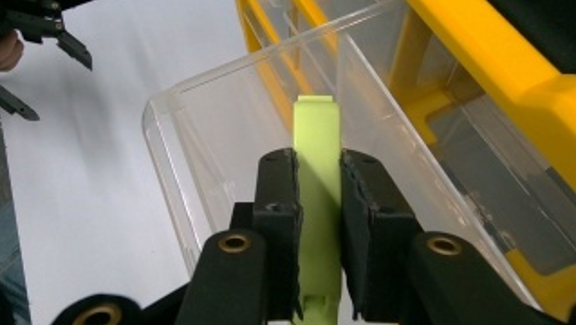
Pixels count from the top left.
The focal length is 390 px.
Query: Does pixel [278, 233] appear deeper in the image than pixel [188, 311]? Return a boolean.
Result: true
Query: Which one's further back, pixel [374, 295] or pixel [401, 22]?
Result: pixel [401, 22]
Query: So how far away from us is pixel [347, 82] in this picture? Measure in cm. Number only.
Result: 15
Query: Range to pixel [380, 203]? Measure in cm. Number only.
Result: 7
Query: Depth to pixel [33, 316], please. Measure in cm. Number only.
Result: 38
